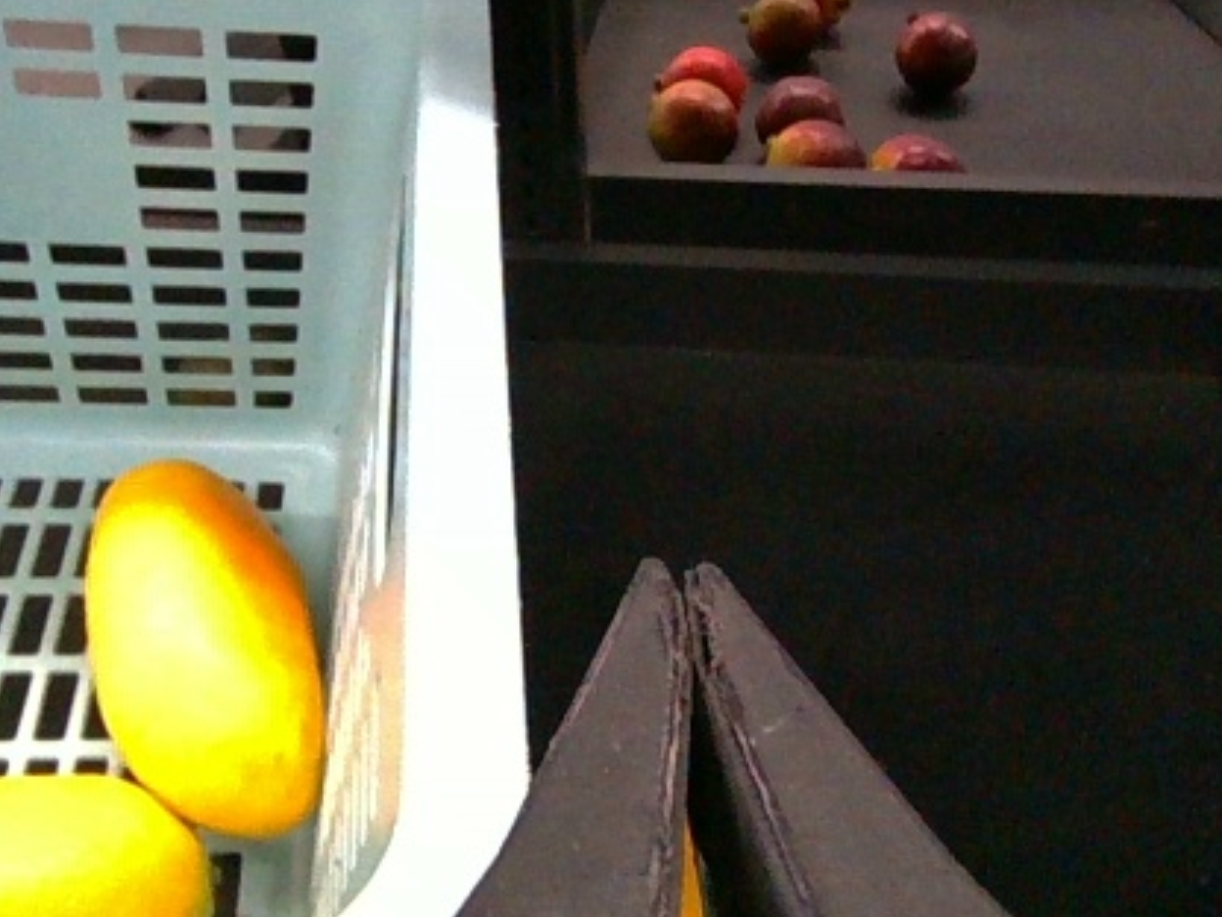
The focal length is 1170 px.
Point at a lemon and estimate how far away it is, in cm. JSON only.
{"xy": [10, 886], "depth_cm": 26.5}
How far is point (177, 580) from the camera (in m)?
0.318
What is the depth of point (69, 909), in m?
0.265
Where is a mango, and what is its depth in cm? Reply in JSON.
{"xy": [201, 639], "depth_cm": 30.8}
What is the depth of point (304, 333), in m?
0.400
